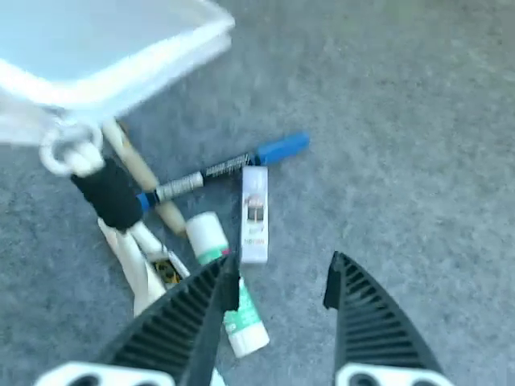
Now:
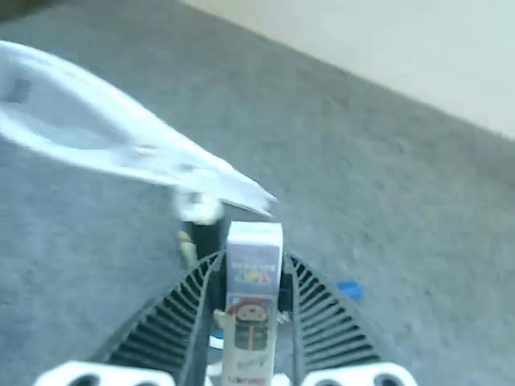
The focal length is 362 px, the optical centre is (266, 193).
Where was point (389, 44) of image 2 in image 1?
out of view
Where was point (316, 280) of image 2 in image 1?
on the gripper
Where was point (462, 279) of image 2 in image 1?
[410, 106]
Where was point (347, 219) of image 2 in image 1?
[286, 47]
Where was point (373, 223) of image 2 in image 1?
[316, 50]
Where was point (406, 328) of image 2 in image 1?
[349, 160]
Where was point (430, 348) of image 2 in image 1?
[373, 178]
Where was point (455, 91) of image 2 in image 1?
out of view
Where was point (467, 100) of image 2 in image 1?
out of view
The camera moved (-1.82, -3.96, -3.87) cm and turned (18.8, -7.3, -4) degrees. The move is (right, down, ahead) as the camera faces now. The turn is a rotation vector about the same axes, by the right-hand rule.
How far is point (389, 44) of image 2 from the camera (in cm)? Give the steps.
Match in image 1: out of view, so can't triangulate
Depth by eye ≈ 44.3 cm
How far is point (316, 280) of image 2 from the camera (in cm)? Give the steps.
Match in image 1: it moves with the camera, so can't triangulate
Depth by eye ≈ 11.1 cm
